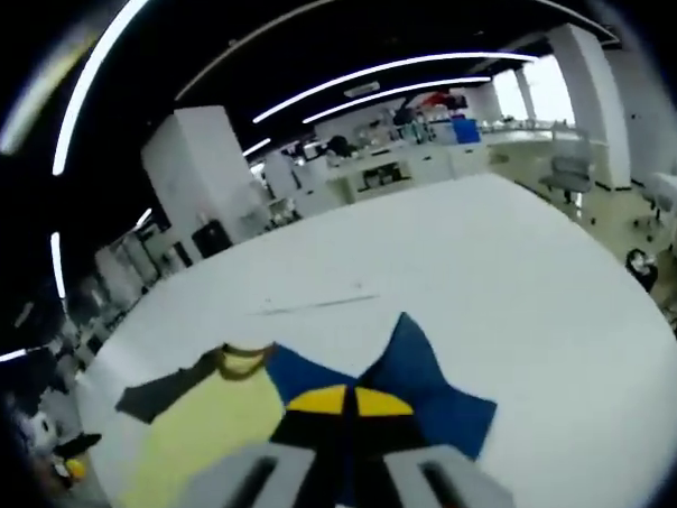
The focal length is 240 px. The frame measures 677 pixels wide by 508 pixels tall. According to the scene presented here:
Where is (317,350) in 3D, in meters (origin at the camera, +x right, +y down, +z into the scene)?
(-0.030, 0.137, 0.315)

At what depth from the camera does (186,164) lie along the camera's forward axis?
2211 millimetres

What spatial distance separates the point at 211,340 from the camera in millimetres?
434

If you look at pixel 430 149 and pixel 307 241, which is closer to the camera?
pixel 307 241

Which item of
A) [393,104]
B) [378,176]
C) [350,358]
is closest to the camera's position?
[350,358]

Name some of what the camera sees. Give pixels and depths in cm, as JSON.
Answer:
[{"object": "blue sleeve", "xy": [430, 393], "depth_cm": 16.4}]

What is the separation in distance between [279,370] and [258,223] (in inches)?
110.32

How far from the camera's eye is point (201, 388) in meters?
0.293

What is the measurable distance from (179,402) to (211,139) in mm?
3025

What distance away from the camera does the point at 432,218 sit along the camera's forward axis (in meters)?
0.571

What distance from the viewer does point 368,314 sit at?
0.343m

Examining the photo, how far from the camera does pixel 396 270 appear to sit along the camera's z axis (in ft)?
1.380

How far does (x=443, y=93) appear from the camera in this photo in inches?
150.62

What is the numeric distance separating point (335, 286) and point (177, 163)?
2.878m

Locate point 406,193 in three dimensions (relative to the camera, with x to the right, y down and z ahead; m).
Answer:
(0.251, -0.230, 0.838)

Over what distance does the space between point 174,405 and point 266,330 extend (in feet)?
0.770

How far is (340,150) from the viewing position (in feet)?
14.194

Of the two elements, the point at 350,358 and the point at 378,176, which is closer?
the point at 350,358
